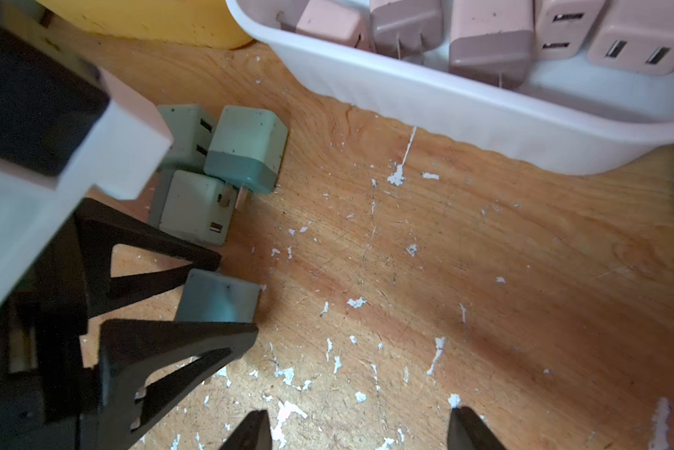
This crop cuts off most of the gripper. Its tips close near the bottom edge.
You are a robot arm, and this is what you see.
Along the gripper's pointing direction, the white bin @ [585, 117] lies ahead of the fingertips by 0.055 m.
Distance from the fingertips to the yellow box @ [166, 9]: 0.255 m.
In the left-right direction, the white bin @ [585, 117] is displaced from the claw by 0.079 m right.
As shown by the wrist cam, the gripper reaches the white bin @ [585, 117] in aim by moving up.
